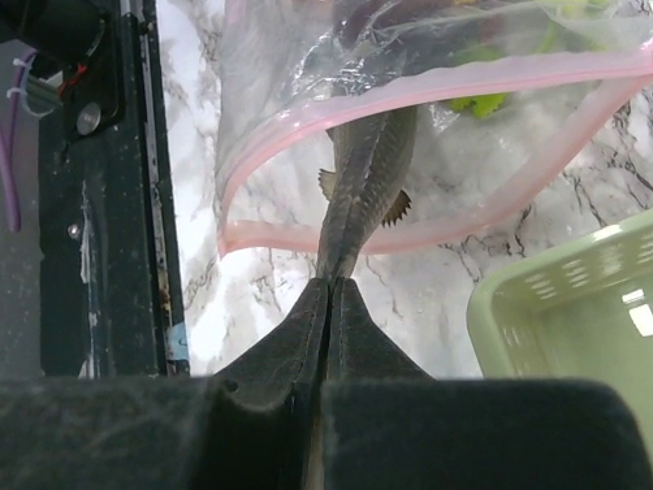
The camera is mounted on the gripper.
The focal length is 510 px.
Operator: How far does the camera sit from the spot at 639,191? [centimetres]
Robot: 24.3 centimetres
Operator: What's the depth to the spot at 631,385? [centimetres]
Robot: 23.0 centimetres
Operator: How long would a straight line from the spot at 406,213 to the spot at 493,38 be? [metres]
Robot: 0.114 metres
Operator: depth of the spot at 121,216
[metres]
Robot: 0.426 metres
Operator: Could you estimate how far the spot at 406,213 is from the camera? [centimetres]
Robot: 30.2 centimetres
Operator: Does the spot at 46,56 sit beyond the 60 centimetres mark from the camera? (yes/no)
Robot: no
